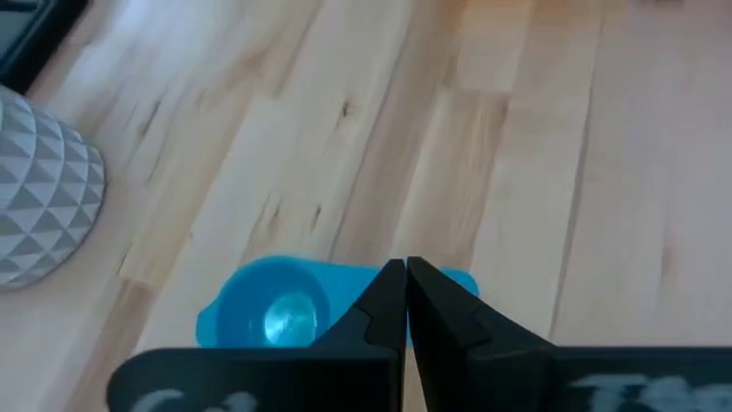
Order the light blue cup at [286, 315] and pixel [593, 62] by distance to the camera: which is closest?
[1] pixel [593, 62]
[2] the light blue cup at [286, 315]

[2]

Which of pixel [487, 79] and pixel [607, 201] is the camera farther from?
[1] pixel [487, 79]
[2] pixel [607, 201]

[1]

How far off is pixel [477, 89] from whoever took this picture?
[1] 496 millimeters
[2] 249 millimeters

[2]

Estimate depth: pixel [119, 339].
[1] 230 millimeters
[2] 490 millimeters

[1]

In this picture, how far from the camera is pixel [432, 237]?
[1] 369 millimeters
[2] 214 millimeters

[2]

